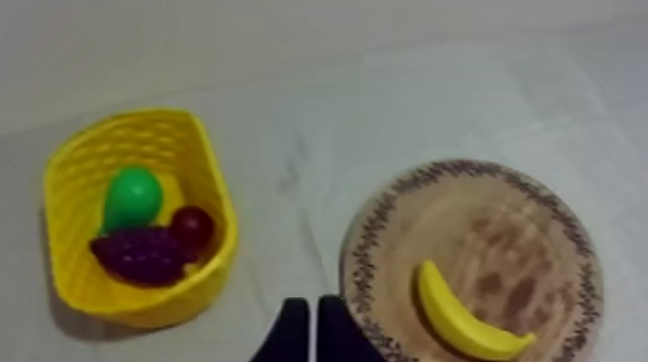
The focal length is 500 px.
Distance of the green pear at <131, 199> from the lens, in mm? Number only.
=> 543
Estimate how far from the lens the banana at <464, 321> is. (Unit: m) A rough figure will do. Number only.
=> 0.50
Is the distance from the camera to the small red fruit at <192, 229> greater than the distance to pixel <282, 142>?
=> No
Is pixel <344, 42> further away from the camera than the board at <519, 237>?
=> Yes
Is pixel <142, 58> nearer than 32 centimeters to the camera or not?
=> No
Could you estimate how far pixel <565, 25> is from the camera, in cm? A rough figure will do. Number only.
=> 82
